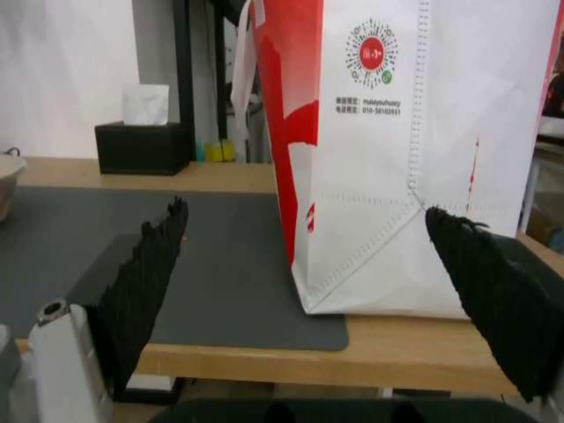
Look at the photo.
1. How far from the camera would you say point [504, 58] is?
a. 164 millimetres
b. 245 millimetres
b.
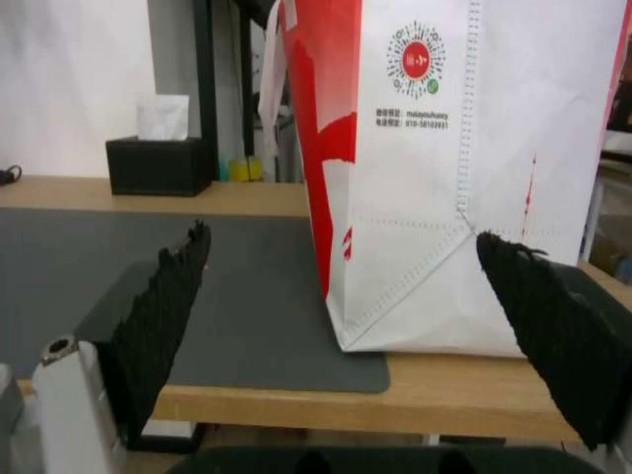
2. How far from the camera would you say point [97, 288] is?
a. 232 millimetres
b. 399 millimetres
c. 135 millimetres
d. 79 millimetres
b.
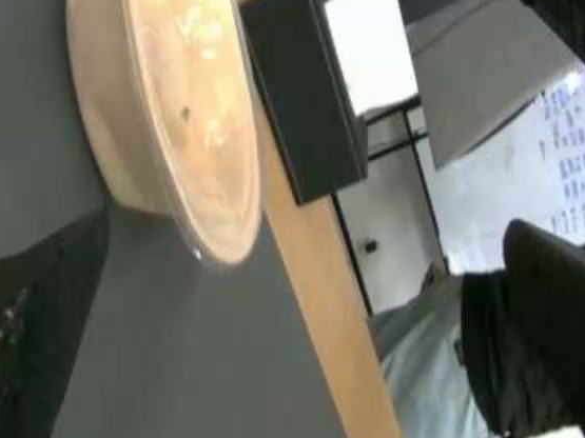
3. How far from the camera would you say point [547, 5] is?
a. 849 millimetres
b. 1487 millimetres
a.
